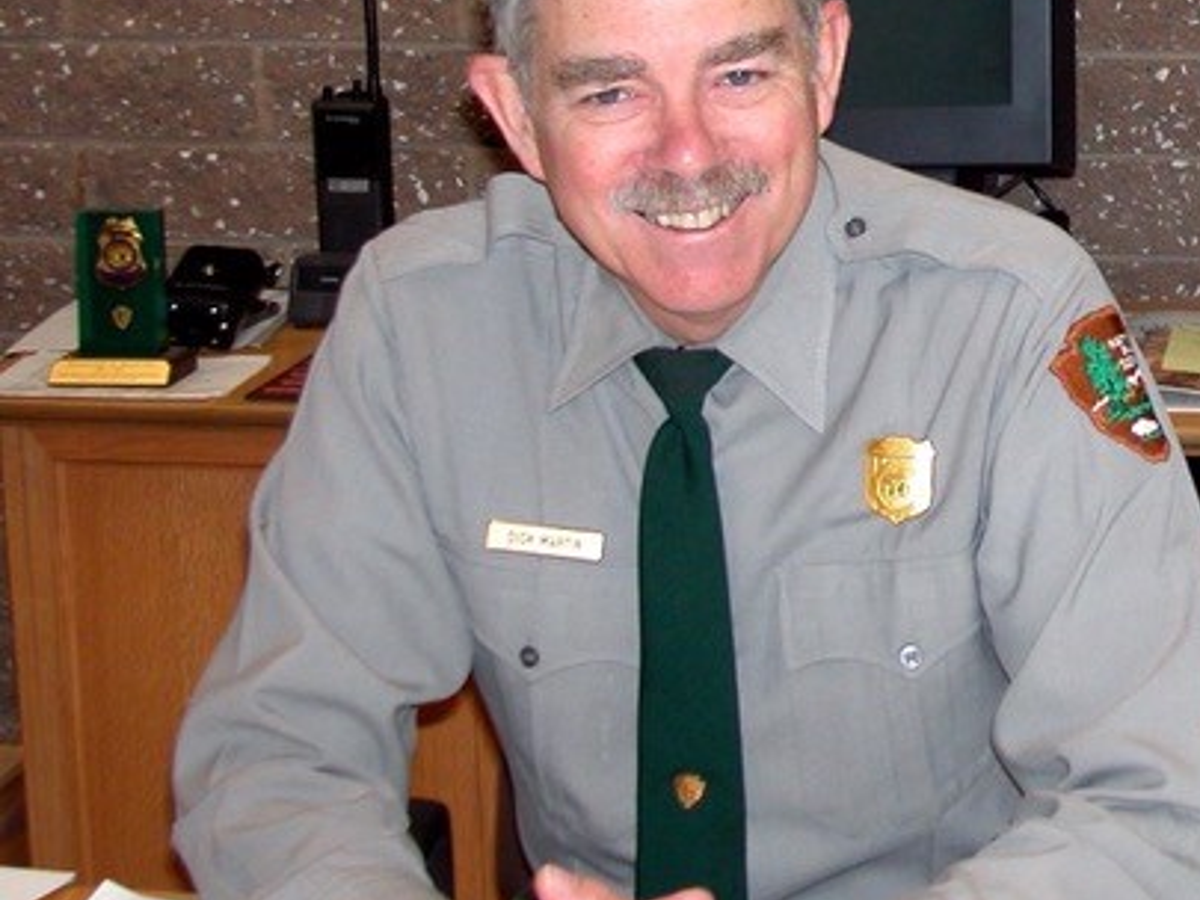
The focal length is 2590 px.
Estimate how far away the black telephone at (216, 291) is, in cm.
270.1
